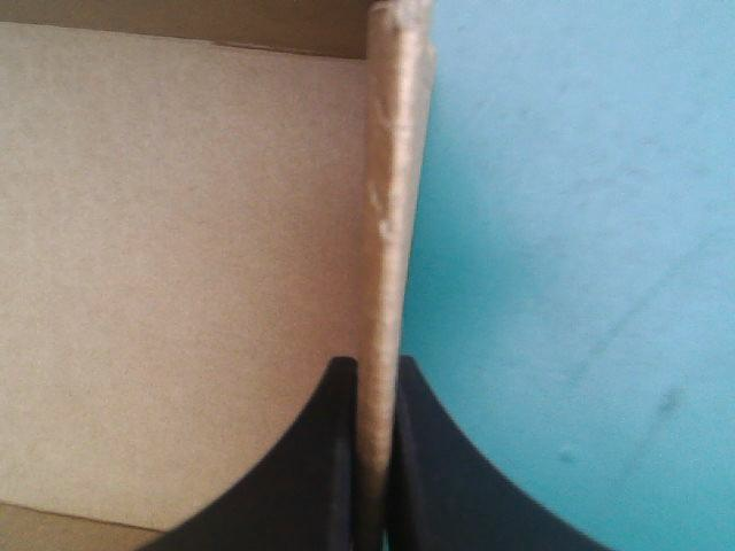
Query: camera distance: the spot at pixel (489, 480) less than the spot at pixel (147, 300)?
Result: yes
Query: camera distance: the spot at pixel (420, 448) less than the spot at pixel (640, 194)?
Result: yes
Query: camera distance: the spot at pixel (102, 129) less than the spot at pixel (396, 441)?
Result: no
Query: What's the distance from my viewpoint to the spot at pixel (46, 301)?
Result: 7.9 in
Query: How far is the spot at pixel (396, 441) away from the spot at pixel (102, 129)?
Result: 5.7 in
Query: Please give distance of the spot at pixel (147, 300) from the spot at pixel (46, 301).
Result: 1.4 in
